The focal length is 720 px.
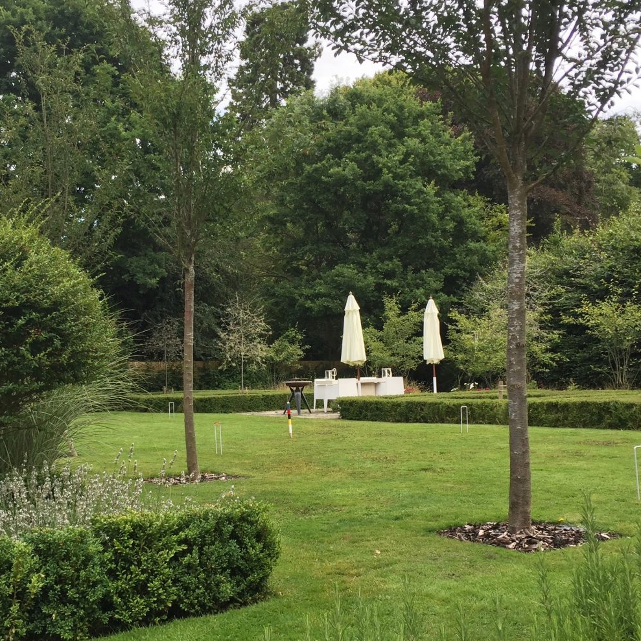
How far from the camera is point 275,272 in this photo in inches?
1284

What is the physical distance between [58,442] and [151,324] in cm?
2201

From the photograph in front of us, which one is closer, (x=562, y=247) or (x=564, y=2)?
(x=564, y=2)

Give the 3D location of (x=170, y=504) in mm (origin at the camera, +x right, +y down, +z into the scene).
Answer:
(-1086, 1330, 5142)

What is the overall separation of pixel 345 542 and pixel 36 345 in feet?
10.1

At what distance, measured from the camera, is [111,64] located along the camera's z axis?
87.5ft

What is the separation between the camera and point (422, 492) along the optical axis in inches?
318

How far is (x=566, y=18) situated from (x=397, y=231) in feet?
78.2

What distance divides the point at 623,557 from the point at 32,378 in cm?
502

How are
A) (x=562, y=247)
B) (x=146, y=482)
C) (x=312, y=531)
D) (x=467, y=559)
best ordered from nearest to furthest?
(x=467, y=559)
(x=312, y=531)
(x=146, y=482)
(x=562, y=247)

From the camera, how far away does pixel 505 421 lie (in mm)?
15095

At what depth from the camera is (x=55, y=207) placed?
1654 cm

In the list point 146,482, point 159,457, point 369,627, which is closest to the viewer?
point 369,627

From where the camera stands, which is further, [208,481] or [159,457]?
[159,457]

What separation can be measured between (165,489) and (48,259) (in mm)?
3234

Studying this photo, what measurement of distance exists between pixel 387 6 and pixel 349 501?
4.85m

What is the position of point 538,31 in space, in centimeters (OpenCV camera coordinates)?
(183, -243, 624)

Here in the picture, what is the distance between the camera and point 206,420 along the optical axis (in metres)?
17.8

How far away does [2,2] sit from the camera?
84.8ft

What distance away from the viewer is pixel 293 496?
795 centimetres

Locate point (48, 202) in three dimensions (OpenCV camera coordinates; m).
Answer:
(-5.20, -2.25, 13.83)

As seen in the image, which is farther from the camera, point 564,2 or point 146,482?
point 146,482

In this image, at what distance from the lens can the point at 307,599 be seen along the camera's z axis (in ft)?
15.0
